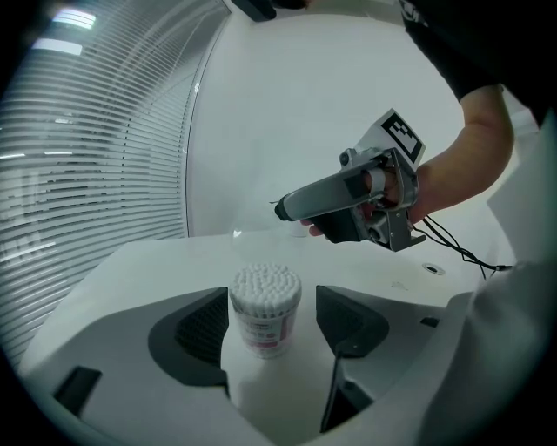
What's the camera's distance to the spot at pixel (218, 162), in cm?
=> roughly 67.7 centimetres
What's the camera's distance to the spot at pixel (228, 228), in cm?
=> roughly 74.4 centimetres
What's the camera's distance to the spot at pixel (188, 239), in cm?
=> roughly 38.8 centimetres
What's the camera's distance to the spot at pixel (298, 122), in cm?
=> roughly 58.9 centimetres
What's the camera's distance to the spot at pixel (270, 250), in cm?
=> roughly 36.7 centimetres
